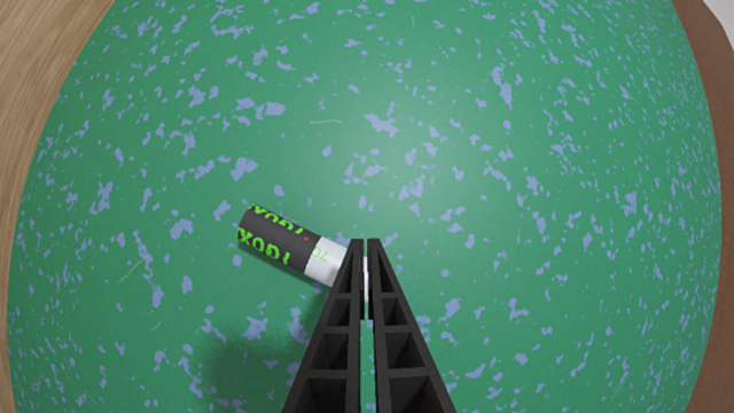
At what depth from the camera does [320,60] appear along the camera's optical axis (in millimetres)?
154

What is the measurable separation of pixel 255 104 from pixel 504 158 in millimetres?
138

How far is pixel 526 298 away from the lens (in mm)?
144

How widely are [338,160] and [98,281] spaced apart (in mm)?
161

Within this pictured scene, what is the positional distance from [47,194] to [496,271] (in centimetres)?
29.5

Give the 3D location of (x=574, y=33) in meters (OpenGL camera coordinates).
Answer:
(0.168, 0.140, -0.178)

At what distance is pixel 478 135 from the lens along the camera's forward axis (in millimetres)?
155

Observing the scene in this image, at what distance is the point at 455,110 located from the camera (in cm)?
15.6

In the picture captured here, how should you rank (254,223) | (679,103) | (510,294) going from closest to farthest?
(254,223)
(510,294)
(679,103)

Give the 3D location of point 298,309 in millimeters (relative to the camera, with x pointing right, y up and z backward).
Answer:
(-32, -48, -135)

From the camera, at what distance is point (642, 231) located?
0.517 ft

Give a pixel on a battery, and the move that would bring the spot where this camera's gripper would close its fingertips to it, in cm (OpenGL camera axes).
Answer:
(293, 246), offset (-3.0, -0.1, -2.5)

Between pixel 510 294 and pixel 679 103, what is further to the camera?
pixel 679 103

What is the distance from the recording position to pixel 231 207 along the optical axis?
13.9 centimetres

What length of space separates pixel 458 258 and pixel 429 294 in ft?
0.074

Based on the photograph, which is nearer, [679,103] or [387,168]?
[387,168]

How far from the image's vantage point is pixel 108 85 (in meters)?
0.143

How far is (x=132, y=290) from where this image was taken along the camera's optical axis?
0.127m
